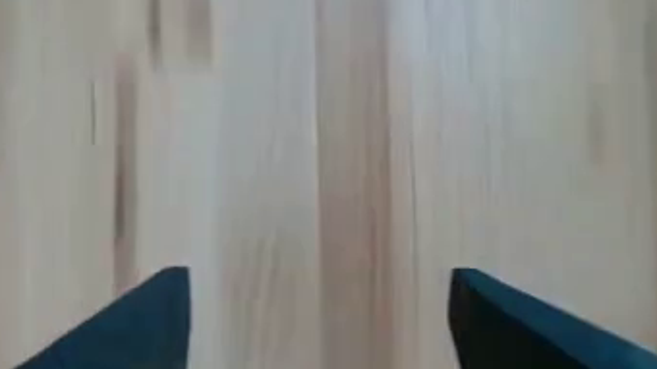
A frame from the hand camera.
i need the depth for point (333, 306)
[1] 946 millimeters
[2] 494 millimeters
[3] 258 millimeters
[4] 1814 millimeters
[3]
Tell me the distance between the camera and point (12, 184).
[1] 262 millimeters
[2] 103 millimeters
[3] 164 millimeters
[4] 64 millimeters
[1]
In this picture, how far from the camera is point (433, 85)?
[1] 55 millimeters
[2] 120 millimeters
[3] 262 millimeters
[4] 25 millimeters
[3]
Find the depth of point (151, 141).
[1] 552 millimeters
[2] 124 millimeters
[3] 59 millimeters
[4] 262 millimeters
[4]
Point (53, 294) is how far from the camera?
[1] 165 millimeters
[2] 259 millimeters
[3] 637 millimeters
[4] 406 millimeters
[2]
What distance separates point (97, 0) from the camera?
[1] 265 millimeters
[2] 131 millimeters
[1]
